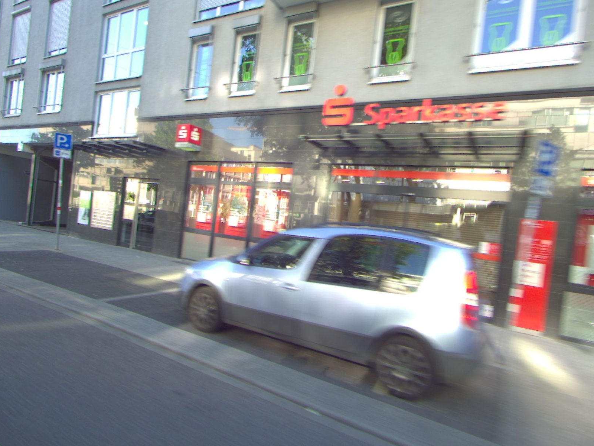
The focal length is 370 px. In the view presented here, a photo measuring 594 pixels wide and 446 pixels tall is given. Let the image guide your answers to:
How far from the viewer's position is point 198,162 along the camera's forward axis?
36.4 feet

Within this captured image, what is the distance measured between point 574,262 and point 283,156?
21.4 ft

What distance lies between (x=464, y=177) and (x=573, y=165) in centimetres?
177

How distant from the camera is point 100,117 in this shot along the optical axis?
14.1 metres

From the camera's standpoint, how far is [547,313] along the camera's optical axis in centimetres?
656

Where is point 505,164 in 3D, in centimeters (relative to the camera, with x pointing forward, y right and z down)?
(703, 397, -107)

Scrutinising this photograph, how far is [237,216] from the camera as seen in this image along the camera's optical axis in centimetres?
1061

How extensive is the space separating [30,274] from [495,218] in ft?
44.0

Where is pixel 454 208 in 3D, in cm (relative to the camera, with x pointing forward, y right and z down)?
(1347, 576, -51)

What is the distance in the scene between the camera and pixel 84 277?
7368 millimetres

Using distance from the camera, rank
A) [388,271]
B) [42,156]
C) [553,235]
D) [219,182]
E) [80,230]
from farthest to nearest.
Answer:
1. [42,156]
2. [80,230]
3. [219,182]
4. [553,235]
5. [388,271]

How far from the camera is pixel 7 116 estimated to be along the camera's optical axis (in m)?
17.5

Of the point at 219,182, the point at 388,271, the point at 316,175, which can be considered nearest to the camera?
the point at 388,271

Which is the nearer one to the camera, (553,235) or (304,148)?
(553,235)

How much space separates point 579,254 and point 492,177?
2037mm

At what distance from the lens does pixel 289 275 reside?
13.9 feet

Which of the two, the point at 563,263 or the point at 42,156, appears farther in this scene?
the point at 42,156

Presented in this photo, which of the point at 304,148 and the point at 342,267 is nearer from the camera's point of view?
the point at 342,267

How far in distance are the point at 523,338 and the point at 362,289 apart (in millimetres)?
4276

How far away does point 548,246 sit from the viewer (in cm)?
656

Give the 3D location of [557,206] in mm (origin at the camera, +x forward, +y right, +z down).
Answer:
(6590, 4658, -273)

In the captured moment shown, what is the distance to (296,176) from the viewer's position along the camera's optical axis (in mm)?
9280

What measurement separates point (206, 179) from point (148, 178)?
254cm
